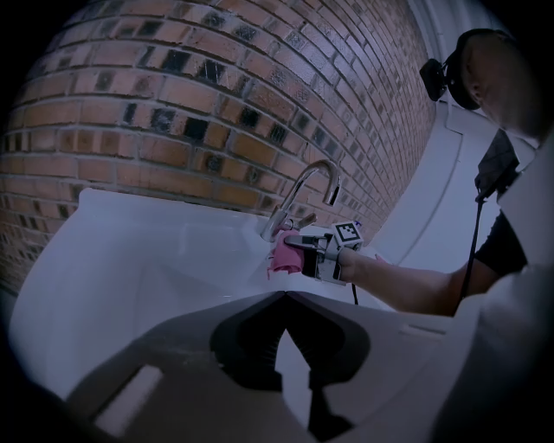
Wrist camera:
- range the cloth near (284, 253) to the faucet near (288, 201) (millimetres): 133
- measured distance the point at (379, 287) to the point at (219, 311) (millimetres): 300
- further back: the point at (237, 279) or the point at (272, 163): point at (272, 163)
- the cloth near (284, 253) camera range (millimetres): 320
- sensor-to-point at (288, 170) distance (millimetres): 363
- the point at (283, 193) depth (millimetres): 400
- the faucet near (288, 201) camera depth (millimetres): 335
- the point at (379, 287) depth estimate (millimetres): 218
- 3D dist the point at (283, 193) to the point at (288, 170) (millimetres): 73
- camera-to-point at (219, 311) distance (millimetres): 64
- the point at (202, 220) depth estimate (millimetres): 297
